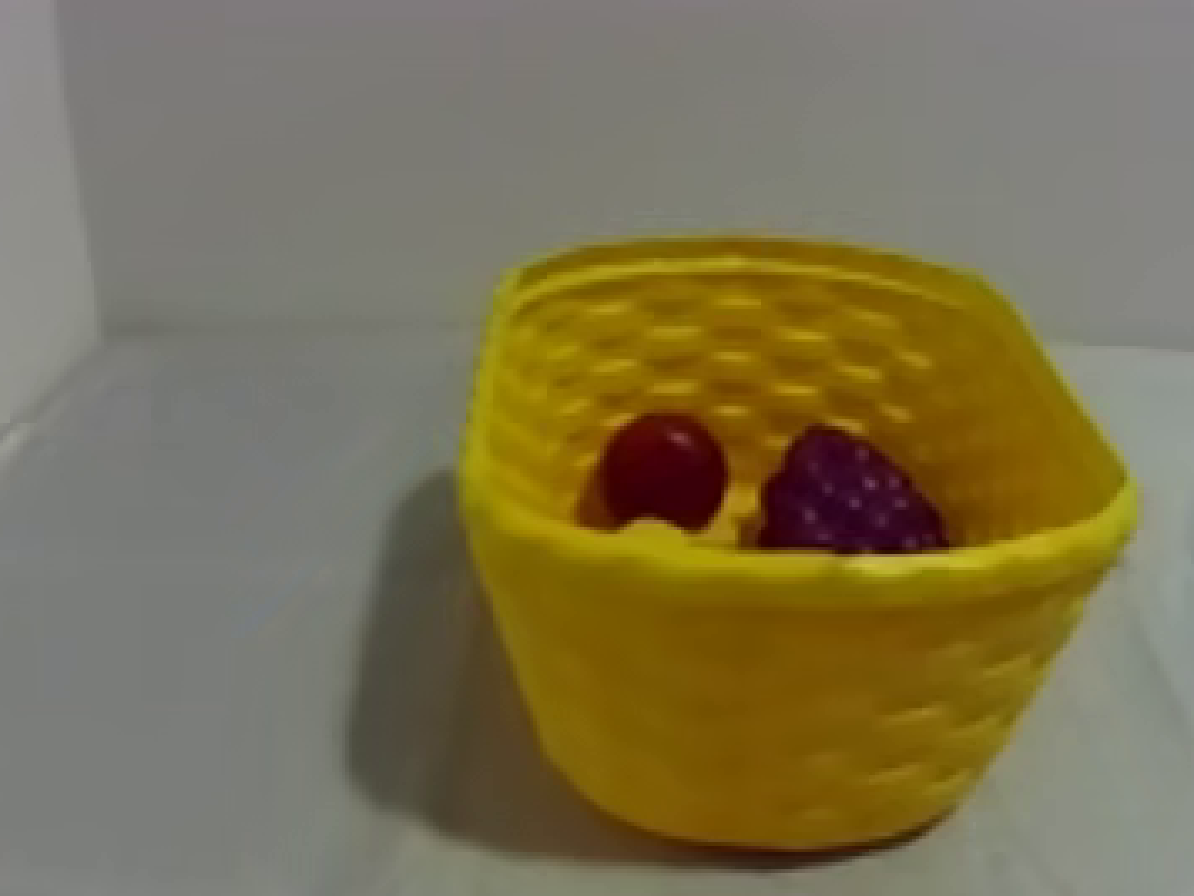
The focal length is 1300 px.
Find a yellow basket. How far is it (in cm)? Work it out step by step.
Pixel: (789, 679)
Edge pixels: (467, 543), (1121, 543)
Apparent size = 1121 - 467 = 654 px
Physical size ≈ 16.9 cm
Depth = focal length × physical size / apparent size = 1300 × 16.9 / 654 = 33.6 cm
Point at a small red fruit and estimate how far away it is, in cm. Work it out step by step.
Pixel: (665, 468)
Edge pixels: (595, 471), (726, 471)
Apparent size = 726 - 595 = 131 px
Physical size ≈ 4.9 cm
Depth = focal length × physical size / apparent size = 1300 × 4.9 / 131 = 48.6 cm
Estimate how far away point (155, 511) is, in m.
0.54
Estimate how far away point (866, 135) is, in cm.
62.4
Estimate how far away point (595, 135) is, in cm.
62.7
